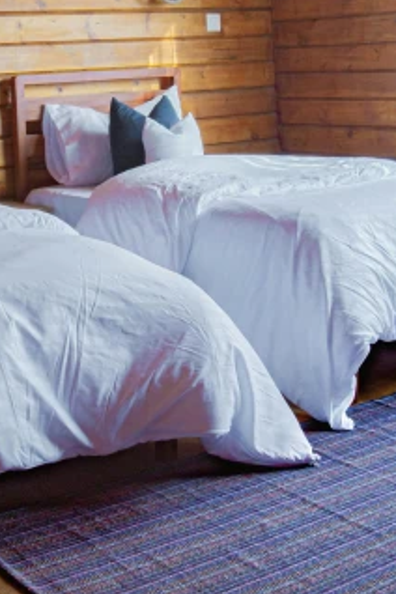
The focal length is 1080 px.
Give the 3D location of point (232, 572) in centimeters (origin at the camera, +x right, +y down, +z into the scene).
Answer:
(7, 61, 256)

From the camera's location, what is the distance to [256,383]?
314 centimetres

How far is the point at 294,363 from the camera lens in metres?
3.54

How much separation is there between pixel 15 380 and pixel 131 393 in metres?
0.34

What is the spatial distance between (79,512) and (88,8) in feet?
10.3

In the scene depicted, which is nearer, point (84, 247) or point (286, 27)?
point (84, 247)

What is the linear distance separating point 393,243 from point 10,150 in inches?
87.0

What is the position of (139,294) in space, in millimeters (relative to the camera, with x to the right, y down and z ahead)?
(-164, -10, 3021)

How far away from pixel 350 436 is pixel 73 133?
2.28 metres

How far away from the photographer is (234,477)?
3.13m

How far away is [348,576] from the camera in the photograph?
2525 millimetres

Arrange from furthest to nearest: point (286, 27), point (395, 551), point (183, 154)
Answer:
point (286, 27) > point (183, 154) > point (395, 551)

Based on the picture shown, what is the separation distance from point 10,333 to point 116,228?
5.12 ft

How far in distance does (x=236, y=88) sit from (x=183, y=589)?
4.00 meters

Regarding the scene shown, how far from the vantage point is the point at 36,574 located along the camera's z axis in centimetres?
258

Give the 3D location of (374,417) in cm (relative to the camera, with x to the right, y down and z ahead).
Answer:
(56, 38, 359)

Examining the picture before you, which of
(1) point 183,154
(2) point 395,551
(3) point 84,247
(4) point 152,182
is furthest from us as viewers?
(1) point 183,154

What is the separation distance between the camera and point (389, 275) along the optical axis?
11.9 ft

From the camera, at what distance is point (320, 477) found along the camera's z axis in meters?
3.10

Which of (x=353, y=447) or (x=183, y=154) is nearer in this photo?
(x=353, y=447)

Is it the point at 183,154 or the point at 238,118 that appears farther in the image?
the point at 238,118

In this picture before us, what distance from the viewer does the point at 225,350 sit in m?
3.05

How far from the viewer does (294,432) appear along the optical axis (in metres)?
3.18
